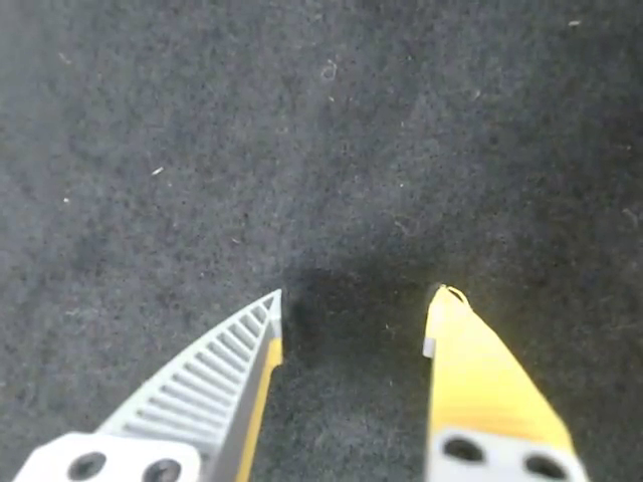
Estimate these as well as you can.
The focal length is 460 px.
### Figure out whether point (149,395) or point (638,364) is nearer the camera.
point (149,395)

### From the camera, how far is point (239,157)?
about 124 mm

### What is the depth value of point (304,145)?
about 123 mm

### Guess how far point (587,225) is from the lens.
about 122 mm

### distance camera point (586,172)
about 120 mm

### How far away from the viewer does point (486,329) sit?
about 107 mm

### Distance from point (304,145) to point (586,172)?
about 74 mm

